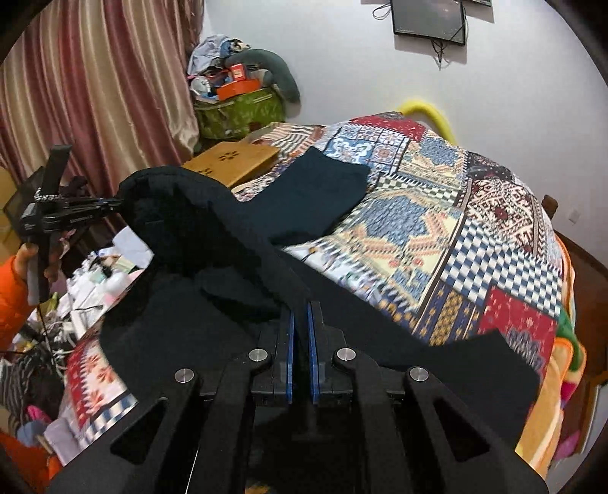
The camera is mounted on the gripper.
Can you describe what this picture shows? A gripper holds part of a black garment over a bed with a colourful patchwork-patterned cover, while another hand-held device lifts the cloth on the left and assorted belongings are piled around the room.
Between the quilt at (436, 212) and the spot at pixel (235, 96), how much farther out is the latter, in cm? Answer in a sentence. The gap is 87.4 centimetres.
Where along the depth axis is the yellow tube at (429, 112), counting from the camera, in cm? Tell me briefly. About 102.9 centimetres from the camera.
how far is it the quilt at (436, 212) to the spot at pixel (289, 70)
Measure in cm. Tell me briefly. Looks like 160.2 centimetres.
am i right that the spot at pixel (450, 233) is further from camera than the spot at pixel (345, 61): No.
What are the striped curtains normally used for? Covering a window and blocking light.
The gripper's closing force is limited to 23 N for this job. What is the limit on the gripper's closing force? 23 N
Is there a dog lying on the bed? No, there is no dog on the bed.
